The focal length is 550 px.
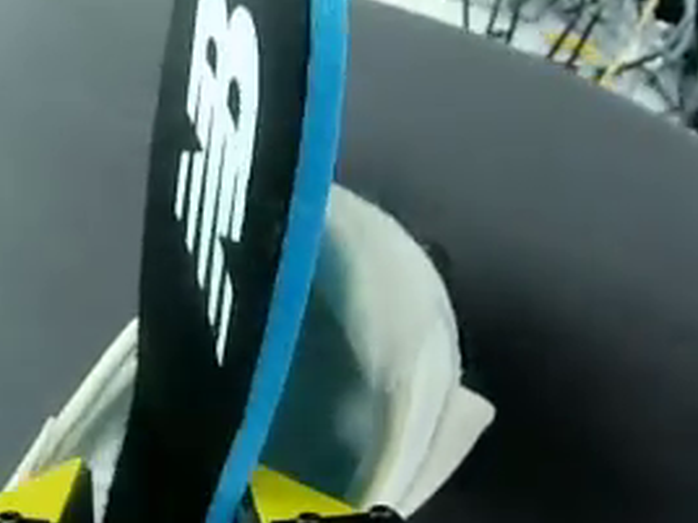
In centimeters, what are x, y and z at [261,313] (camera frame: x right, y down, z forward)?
(-1.2, 0.7, 7.5)

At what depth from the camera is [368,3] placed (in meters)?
0.250

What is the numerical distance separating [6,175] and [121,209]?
9.2 centimetres

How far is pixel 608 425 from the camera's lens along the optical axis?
178 mm

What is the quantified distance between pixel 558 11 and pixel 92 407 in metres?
1.053

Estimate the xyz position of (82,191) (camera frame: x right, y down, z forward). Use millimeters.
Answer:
(-131, -36, 249)

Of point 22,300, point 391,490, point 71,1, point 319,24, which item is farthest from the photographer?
point 71,1

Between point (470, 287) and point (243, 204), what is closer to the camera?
point (243, 204)

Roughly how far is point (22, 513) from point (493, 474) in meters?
0.153

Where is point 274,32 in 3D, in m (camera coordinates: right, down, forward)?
(-0.009, -0.033, 0.074)

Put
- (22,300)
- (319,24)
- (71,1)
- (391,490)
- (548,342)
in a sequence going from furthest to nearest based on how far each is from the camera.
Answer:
1. (71,1)
2. (22,300)
3. (548,342)
4. (391,490)
5. (319,24)

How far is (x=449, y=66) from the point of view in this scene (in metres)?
0.230

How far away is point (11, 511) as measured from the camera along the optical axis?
0.078m

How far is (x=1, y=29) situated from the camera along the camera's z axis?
31.1 cm

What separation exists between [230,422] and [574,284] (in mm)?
155

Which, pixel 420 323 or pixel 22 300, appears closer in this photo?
pixel 420 323

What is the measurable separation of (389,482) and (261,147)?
8.1 centimetres

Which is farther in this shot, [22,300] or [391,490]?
[22,300]

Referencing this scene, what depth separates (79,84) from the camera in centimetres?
27.3

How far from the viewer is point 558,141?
21.2 cm

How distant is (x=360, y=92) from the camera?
9.23 inches

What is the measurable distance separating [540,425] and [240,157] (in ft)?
0.496

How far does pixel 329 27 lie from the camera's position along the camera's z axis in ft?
0.217
